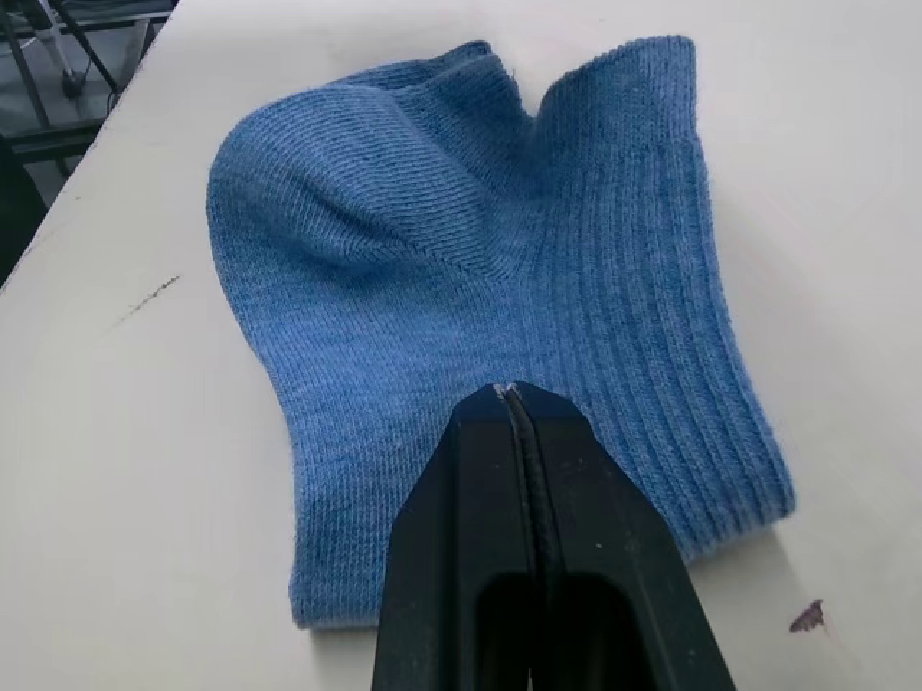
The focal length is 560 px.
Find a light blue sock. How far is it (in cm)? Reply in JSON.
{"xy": [424, 244], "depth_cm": 12.2}
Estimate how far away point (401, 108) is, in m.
0.133
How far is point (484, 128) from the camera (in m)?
0.142
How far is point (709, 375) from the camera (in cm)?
9.3
